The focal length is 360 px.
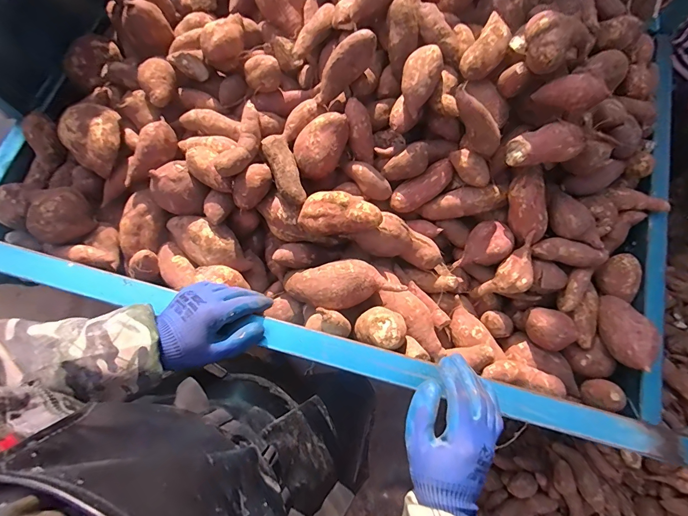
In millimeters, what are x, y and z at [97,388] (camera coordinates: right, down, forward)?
(-259, 137, 388)

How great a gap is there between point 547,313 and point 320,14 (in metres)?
0.70

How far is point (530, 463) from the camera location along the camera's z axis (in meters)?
1.12

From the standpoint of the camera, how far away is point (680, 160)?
1361 mm

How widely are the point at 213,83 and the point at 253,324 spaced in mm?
538

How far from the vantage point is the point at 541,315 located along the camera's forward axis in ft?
2.11

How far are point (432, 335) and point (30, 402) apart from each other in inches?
19.82

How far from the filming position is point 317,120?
24.45 inches

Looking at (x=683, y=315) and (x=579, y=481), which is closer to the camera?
(x=579, y=481)

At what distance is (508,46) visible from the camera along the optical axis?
59.2 centimetres

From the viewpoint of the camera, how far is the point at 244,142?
2.063 ft

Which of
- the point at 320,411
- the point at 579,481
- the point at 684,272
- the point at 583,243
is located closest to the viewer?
the point at 320,411

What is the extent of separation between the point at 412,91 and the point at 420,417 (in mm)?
495

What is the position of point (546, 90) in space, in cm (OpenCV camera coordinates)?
(31.8, -26.2, 54.8)

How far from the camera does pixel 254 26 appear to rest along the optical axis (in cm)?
71.5

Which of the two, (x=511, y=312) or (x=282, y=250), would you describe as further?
(x=511, y=312)

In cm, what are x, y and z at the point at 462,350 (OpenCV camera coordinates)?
(21.6, 16.7, 64.4)

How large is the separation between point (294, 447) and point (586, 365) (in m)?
0.55

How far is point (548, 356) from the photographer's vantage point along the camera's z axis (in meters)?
0.66

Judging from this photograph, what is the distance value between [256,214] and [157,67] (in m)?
0.32

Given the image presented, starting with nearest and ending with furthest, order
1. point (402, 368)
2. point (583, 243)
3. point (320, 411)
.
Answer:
1. point (402, 368)
2. point (320, 411)
3. point (583, 243)

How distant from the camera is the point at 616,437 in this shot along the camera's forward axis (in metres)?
0.44

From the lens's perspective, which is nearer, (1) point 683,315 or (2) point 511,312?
(2) point 511,312
